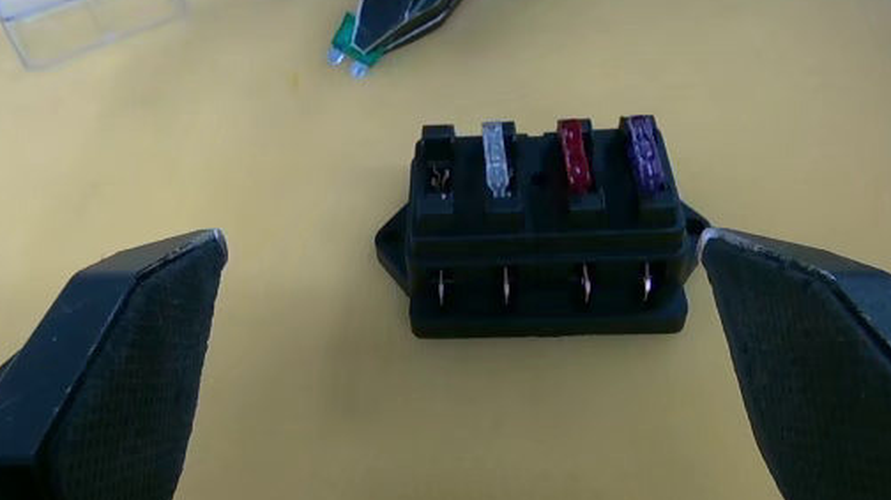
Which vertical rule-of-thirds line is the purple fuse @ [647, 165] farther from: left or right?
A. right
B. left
B.
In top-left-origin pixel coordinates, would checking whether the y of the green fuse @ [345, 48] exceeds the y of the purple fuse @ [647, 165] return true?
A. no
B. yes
A.
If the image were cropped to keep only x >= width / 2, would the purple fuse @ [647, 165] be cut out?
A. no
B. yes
A.
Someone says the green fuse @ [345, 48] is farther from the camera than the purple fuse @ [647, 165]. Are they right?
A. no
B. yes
B.
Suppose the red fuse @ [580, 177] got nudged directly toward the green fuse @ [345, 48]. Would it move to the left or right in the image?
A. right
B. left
B.
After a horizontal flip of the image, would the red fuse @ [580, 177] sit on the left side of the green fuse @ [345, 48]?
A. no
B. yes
B.
